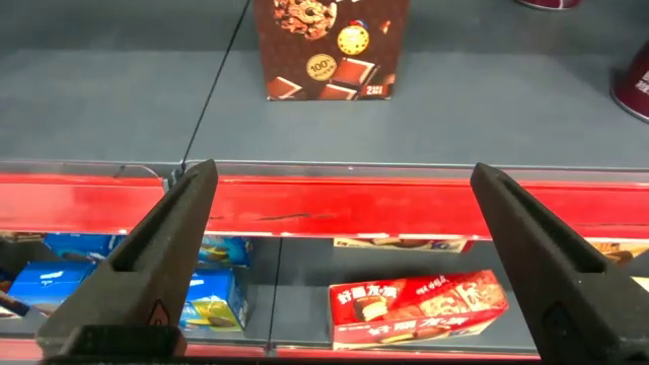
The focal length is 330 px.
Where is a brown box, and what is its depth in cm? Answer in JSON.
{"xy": [330, 46], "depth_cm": 20.5}
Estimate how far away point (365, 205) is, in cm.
20.5
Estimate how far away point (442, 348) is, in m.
0.472
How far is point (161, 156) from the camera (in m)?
0.207
